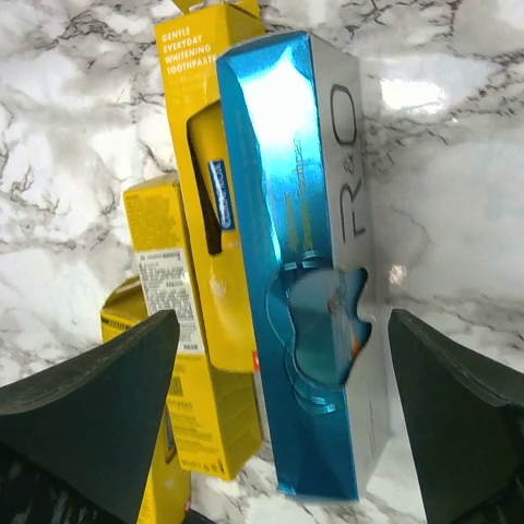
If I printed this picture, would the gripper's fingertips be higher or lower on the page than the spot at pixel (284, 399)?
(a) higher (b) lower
a
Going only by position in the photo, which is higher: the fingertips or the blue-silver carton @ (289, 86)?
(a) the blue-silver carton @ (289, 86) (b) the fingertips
a
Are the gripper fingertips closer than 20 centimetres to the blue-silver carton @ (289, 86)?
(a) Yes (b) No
a
